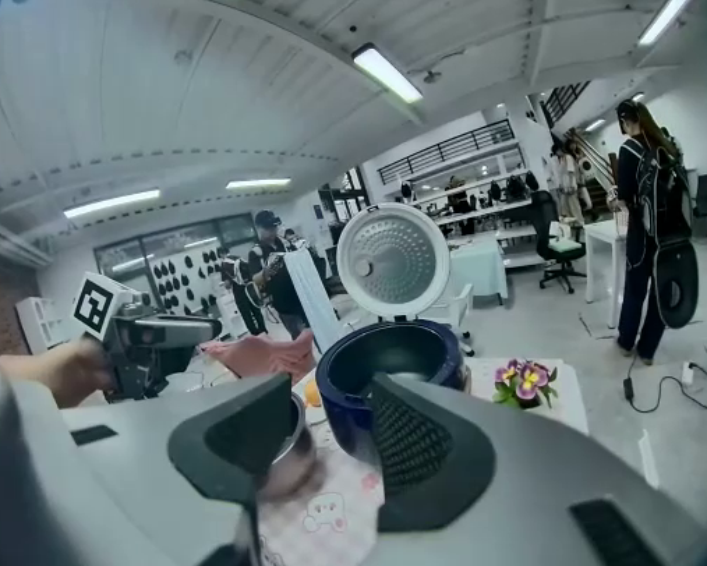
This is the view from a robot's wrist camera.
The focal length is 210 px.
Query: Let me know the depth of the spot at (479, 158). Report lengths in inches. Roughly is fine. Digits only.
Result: 106
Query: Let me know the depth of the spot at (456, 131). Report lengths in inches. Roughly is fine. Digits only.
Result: 141
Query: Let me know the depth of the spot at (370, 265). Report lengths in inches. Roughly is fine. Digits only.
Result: 20
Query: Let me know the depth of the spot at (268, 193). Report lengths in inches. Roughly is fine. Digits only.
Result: 187
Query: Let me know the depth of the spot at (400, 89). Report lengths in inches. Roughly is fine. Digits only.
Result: 65
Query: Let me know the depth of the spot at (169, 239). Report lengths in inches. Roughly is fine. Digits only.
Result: 126
